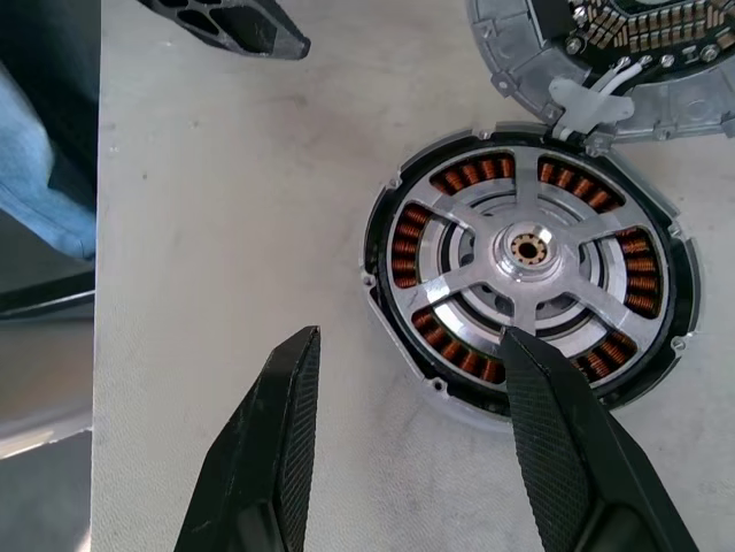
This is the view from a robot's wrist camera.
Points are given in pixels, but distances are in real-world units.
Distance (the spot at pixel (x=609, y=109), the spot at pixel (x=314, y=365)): 0.106 m.
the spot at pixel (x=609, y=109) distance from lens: 0.125 m.
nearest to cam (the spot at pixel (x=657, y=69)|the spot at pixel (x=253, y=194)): The spot at pixel (x=657, y=69).
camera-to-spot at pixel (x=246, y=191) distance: 0.180 m.
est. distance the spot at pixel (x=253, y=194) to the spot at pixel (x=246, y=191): 0.003 m.
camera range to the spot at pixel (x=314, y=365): 0.090 m.
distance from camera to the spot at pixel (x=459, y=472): 0.134 m.
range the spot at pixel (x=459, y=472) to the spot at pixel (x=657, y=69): 0.121 m.
